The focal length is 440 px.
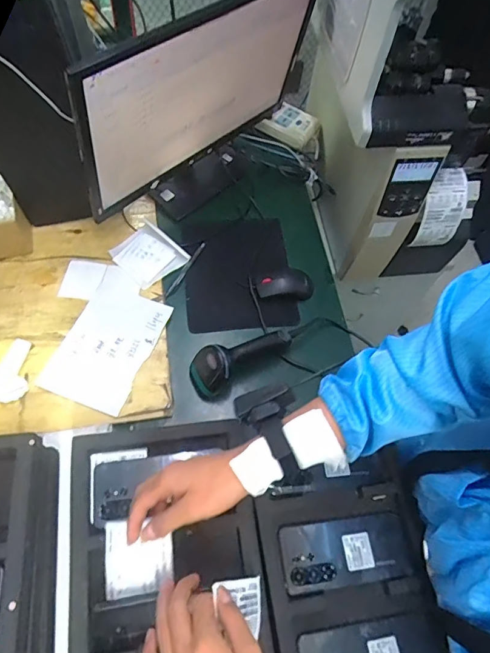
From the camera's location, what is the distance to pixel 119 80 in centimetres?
56.9

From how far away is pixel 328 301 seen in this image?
2.682ft

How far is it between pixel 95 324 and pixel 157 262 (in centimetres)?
16.1

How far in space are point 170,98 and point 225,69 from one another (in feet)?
0.47

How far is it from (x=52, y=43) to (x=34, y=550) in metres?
0.63

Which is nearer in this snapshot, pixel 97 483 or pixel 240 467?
pixel 240 467

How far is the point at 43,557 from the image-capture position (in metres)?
0.52

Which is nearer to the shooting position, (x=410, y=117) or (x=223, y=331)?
(x=410, y=117)

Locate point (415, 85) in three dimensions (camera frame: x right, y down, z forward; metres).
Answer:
(0.291, -0.412, 0.732)

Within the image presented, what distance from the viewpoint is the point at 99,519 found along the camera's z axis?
53.7 centimetres

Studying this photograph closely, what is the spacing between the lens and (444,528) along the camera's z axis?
500 millimetres

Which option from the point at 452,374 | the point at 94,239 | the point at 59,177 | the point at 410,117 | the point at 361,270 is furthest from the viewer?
the point at 361,270

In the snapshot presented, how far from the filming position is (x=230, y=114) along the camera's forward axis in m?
0.87

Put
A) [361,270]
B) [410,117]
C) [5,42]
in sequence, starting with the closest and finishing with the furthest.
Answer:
[5,42]
[410,117]
[361,270]

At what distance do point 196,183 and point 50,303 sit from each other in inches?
15.49

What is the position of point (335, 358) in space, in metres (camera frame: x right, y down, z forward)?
(0.159, 0.056, 0.767)

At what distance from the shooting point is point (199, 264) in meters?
0.84

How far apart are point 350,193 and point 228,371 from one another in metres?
0.47

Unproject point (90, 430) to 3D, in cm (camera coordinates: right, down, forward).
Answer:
(-23.5, 15.8, 66.9)

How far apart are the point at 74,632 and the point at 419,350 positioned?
46.5cm

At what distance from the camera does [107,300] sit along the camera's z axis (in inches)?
30.75

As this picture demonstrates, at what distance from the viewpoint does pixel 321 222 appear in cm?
105.4

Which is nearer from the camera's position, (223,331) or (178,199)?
(223,331)
